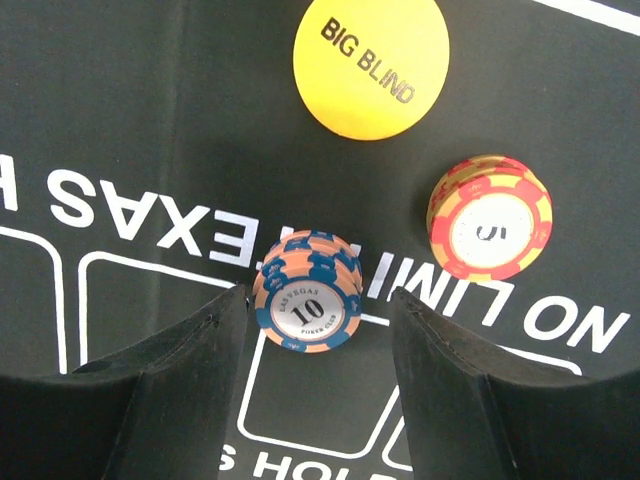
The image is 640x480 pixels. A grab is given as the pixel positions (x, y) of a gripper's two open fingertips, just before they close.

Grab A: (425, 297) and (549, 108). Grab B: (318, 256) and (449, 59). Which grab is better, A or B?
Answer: A

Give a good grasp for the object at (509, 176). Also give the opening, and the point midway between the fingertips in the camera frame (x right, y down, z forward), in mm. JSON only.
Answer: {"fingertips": [[409, 267], [558, 152]], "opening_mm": 64, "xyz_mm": [57, -11, 141]}

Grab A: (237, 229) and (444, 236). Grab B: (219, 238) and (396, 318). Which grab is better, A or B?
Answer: B

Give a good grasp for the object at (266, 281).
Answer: [[228, 279], [383, 294]]

